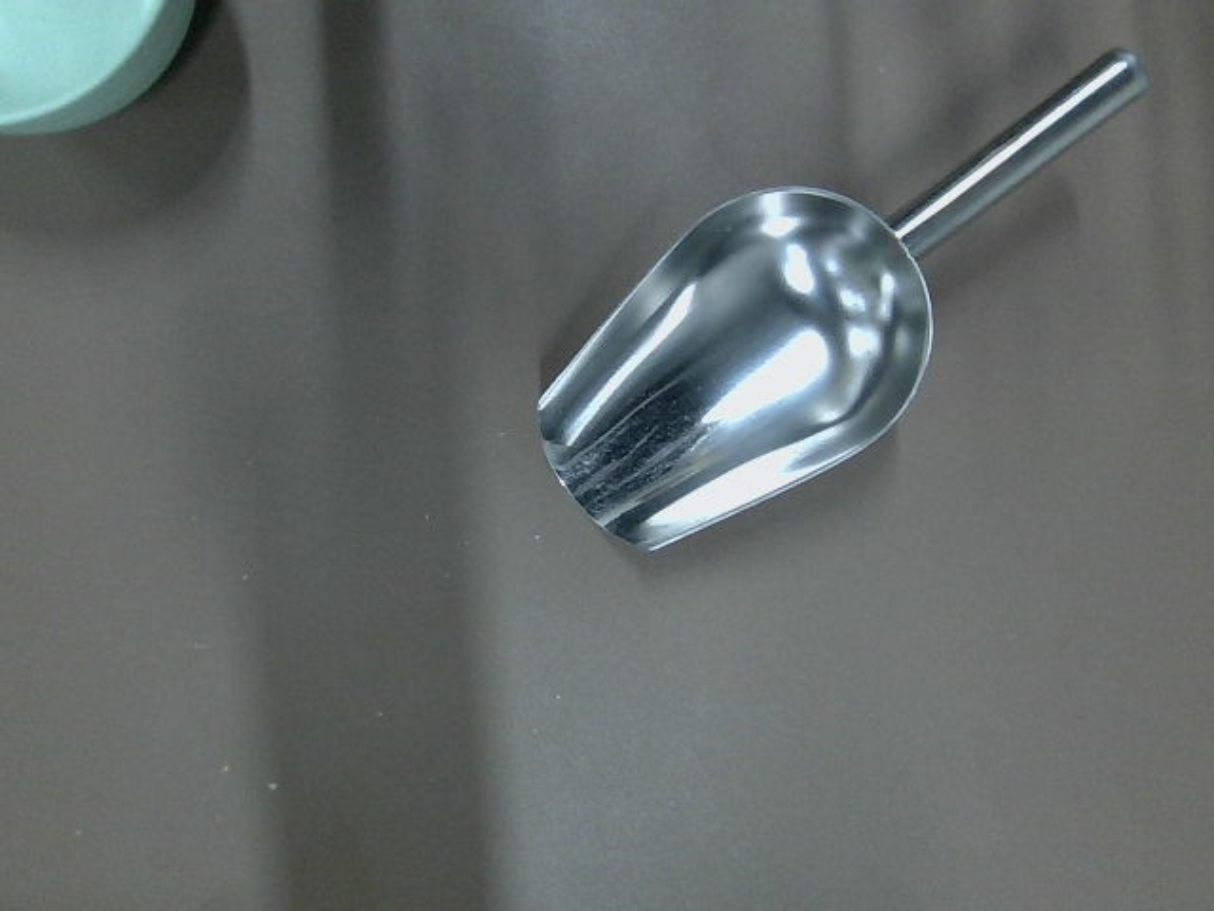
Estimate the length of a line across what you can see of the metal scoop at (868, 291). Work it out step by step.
Actual size ≈ 8.0 cm
Endpoints: (767, 190), (929, 352)
Size in the image = √((929 - 767)² + (352 - 190)²) = 229 px
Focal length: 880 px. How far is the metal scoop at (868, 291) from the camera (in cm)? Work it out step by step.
Depth = focal length · actual size / size in the image = 880 · 8.0 / 229 = 30.7 cm
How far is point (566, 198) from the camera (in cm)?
34.3
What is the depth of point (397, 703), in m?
0.346
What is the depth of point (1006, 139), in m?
0.300
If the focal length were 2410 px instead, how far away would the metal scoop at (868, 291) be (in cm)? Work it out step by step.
Depth = focal length · actual size / size in the image = 2410 · 8.0 / 229 = 84.2 cm
